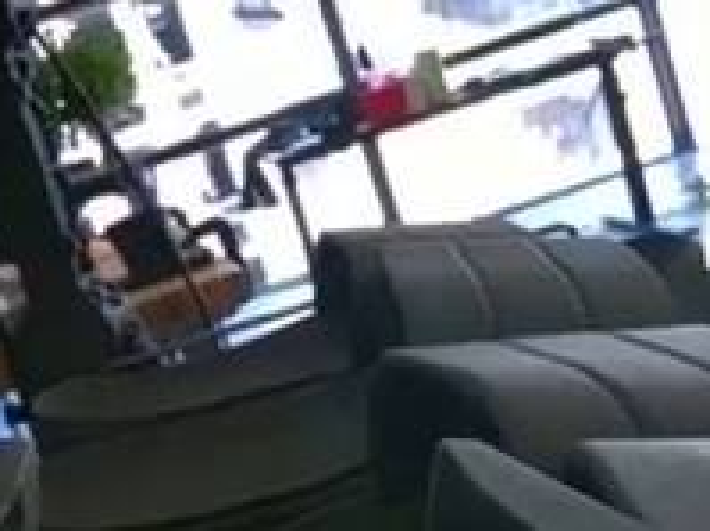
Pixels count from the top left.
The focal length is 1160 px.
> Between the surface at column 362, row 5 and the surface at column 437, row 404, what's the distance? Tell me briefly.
Just about 4089 mm.
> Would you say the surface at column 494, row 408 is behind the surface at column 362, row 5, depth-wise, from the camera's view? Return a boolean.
false
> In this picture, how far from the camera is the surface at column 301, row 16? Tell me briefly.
Maybe 4170 mm.
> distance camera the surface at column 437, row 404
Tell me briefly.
219 mm or so.
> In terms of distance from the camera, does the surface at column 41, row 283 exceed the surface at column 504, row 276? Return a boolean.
true
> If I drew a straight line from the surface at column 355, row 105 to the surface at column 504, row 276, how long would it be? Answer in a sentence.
That's roughly 3917 mm.
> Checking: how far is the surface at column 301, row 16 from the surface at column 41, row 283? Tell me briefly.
Approximately 3580 mm.
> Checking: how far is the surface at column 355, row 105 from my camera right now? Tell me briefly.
Looks like 4192 mm.
